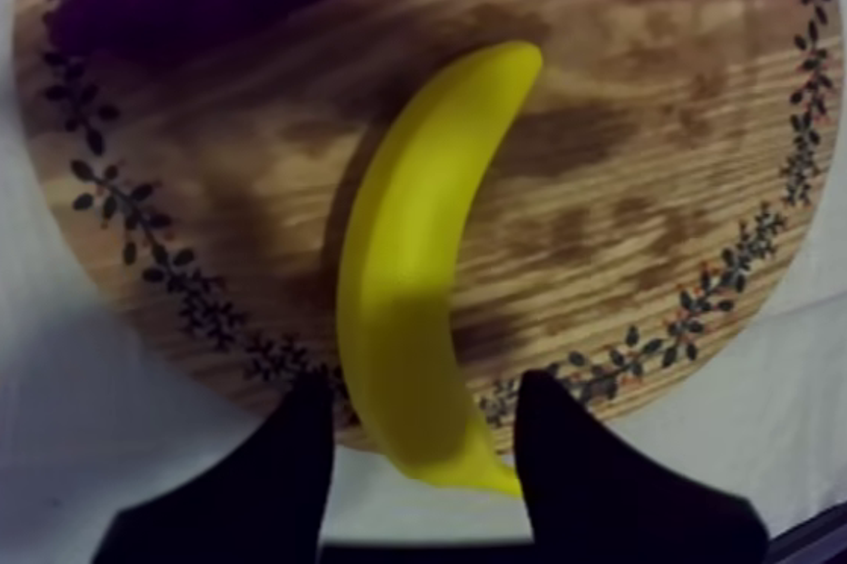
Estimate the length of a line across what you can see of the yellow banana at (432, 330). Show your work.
Actual size ≈ 13.3 cm
Edges: (425, 483), (444, 69)
Size in pixels = √((444 - 425)² + (483 - 69)²) = 414 px
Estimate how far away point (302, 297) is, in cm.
19.7
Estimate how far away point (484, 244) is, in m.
0.207
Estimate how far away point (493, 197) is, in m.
0.203
